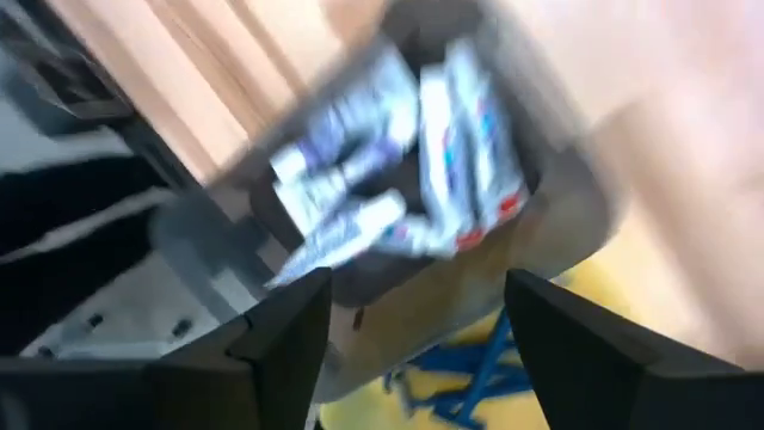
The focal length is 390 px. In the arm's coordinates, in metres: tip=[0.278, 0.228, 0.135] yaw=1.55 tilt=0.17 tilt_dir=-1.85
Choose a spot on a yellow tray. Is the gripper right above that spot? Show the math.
Yellow tray: pixel (513, 409)
Spot straight below the gripper: (436, 185)
Error right in the picture ≈ 0.065 m
Error up in the picture ≈ -0.169 m
Picture right, in the arm's axes = (cos(yaw), sin(yaw)) = (cos(1.55), sin(1.55)) = (0.021, 1.000)
Picture up, in the arm's axes = (-sin(yaw), cos(yaw)) = (-1.000, 0.021)
Move = error right * picture right + error up * picture up = 0.065 * (0.021, 1.000) + (-0.169) * (-1.000, 0.021) = (0.170, 0.061) m
Target = tip + move = (0.278, 0.228) + (0.170, 0.061) = (0.448, 0.289) m
Distance to move = sqrt(0.170^2 + 0.061^2) = 0.181 m
Lined up (within 0.02 m)? 0.181 >= 0.02, so no
